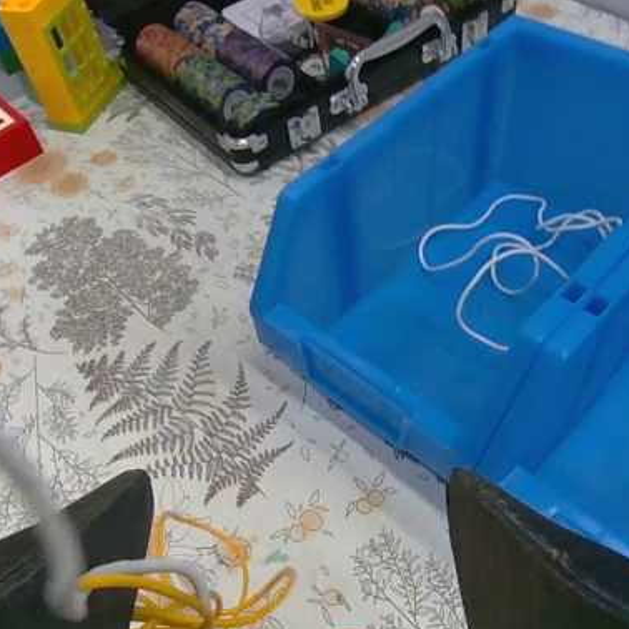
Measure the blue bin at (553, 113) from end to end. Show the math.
Real size ~ 24.6 cm
Opposite edges: (328, 395), (603, 45)
Apparent size = sqrt((603 - 328)**2 + (395 - 45)**2) = 445 px
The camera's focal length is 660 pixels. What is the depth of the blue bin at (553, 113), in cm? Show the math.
Depth = focal length * real size / apparent size = 660 * 24.6 / 445 = 36.5 cm
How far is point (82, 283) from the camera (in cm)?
46.9
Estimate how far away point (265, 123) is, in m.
0.482
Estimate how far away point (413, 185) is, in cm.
39.7
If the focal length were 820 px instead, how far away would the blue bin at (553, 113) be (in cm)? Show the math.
Depth = focal length * real size / apparent size = 820 * 24.6 / 445 = 45.3 cm
